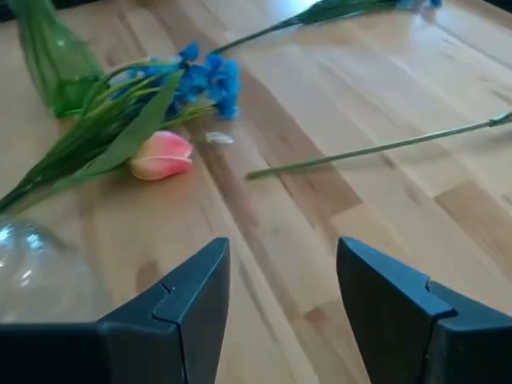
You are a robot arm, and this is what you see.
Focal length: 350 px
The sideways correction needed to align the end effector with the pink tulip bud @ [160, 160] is 80 mm to the left.
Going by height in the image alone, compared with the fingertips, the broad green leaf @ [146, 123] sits higher.
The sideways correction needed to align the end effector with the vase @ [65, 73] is 177 mm to the left.
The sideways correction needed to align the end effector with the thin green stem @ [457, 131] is 154 mm to the right.
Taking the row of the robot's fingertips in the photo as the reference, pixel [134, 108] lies above it.
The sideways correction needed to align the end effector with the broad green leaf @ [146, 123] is 85 mm to the left.
